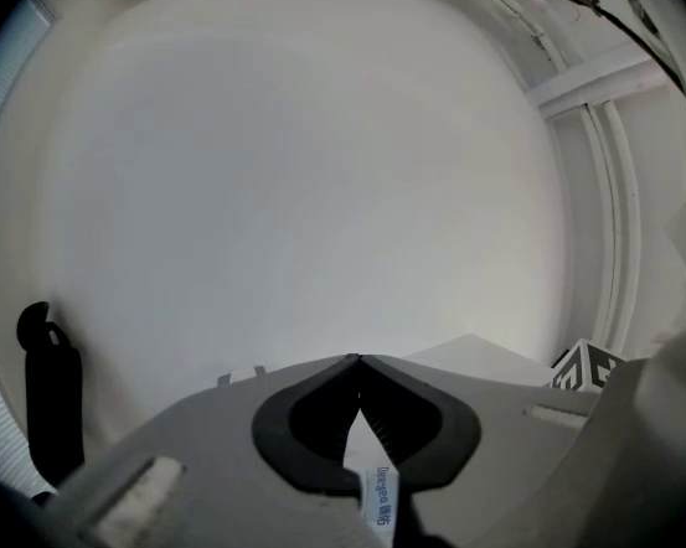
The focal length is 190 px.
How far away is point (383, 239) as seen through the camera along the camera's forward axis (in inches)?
17.84

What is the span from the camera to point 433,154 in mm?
456

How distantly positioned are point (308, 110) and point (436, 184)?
0.400 metres

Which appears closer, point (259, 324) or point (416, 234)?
point (259, 324)

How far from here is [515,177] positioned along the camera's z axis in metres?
0.549

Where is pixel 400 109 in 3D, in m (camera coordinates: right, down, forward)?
(0.161, -0.481, 0.420)

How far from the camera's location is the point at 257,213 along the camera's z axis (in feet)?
1.260

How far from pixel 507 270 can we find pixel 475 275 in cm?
20.5

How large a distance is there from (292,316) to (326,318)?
0.269 feet

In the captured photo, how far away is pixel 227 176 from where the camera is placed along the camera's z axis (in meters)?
0.359

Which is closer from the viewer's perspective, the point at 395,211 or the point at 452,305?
the point at 395,211

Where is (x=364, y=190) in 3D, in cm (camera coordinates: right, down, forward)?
(5.0, -20.4, 42.8)

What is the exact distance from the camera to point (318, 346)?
44.8cm

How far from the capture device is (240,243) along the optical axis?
1.256ft

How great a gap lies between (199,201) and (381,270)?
18.23 inches

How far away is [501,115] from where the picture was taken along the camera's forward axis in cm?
51.1

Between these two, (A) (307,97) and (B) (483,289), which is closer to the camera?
(A) (307,97)

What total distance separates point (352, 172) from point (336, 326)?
1.244 feet

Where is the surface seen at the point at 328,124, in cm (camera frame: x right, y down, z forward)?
(-4.2, -37.2, 38.9)

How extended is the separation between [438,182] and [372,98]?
12.25 inches

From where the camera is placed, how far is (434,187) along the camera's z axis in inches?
18.44
